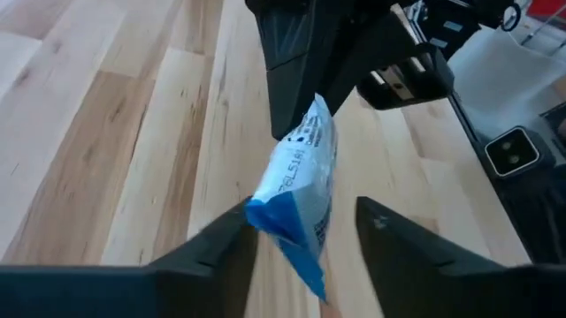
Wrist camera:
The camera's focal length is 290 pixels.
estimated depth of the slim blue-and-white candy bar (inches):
3
